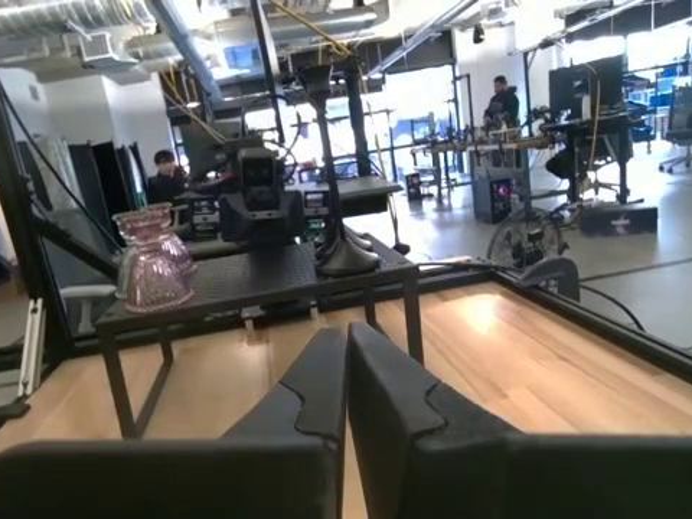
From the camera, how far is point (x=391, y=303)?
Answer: I'd estimate 29.6 inches.
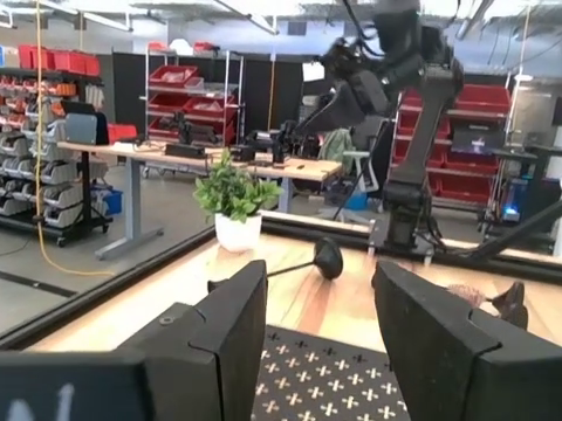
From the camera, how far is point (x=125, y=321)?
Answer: I'd estimate 18.1 inches.
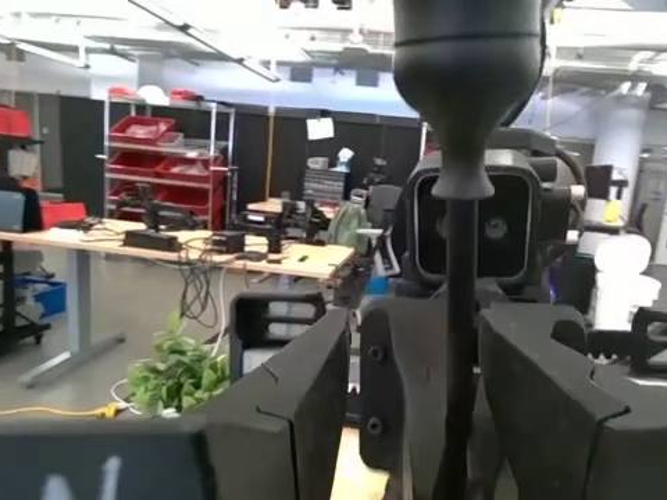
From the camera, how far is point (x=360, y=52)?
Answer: I'd estimate 195.0 inches.
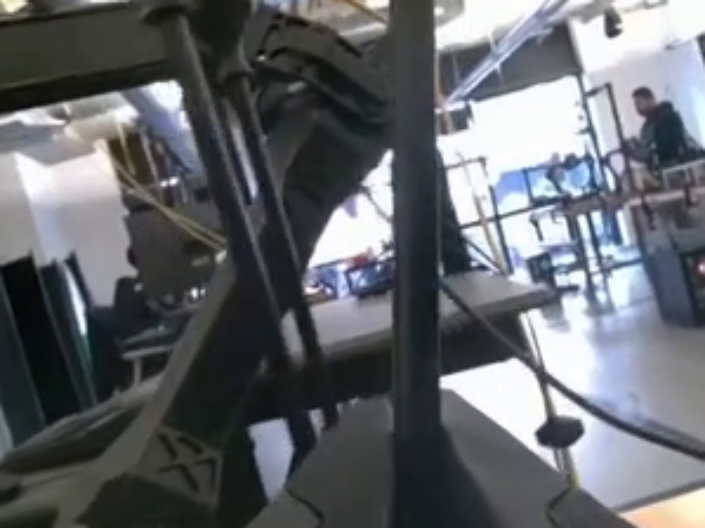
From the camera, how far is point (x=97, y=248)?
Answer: I'd estimate 205.5 inches.
